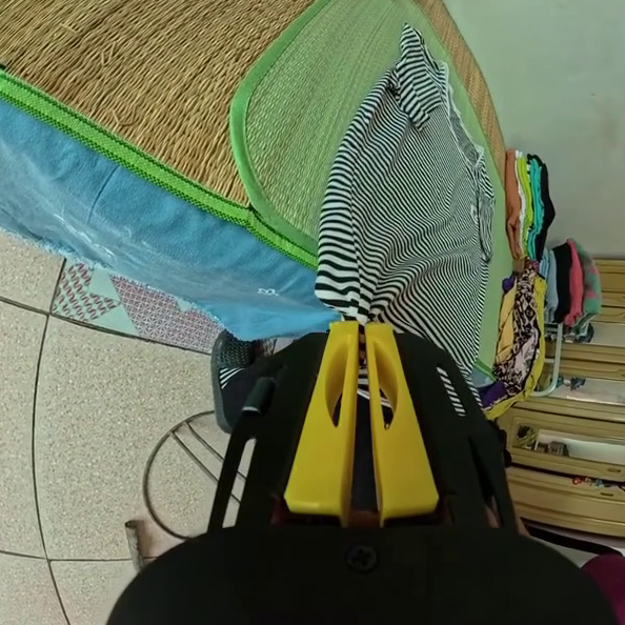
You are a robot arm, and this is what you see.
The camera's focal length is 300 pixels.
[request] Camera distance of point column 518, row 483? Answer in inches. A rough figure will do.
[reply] 57 inches.
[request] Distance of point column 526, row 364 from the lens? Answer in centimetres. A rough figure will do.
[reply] 96 centimetres.
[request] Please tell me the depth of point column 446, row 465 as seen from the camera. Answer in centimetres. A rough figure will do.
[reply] 6 centimetres.
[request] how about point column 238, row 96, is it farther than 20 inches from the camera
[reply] No.
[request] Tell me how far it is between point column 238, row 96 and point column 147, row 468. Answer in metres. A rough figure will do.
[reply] 0.87 metres.
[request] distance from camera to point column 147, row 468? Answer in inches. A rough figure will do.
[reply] 27 inches.
